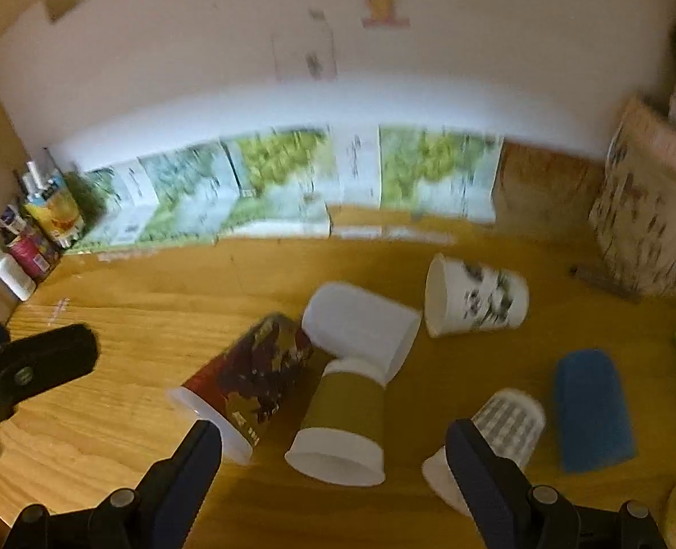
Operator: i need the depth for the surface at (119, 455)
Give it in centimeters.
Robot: 26.5
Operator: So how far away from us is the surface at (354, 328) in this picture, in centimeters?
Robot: 28.2
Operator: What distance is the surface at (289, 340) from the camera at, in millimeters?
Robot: 278
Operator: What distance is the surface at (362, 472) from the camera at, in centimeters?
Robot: 21.8
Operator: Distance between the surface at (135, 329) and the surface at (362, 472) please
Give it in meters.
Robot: 0.311
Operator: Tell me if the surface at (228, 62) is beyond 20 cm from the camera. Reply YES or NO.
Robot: YES
